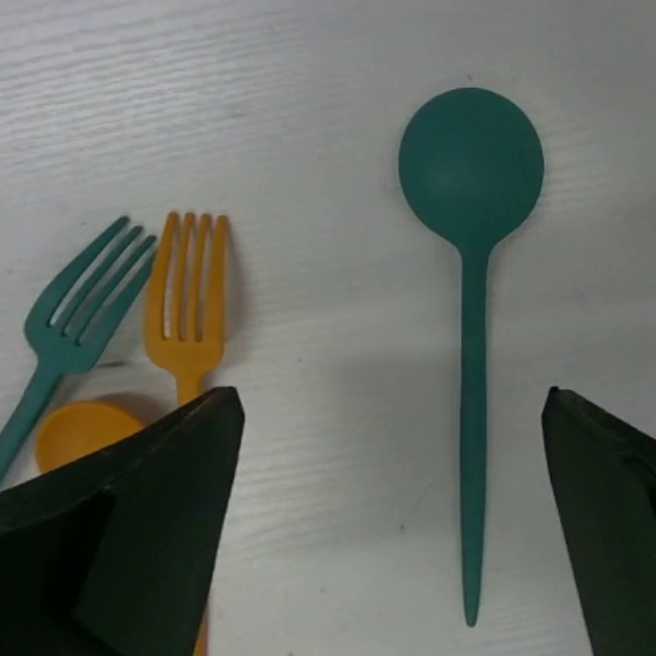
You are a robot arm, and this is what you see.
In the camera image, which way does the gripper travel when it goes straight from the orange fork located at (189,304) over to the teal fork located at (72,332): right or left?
Left

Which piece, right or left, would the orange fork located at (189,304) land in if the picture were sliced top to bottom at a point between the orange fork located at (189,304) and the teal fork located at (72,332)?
Right

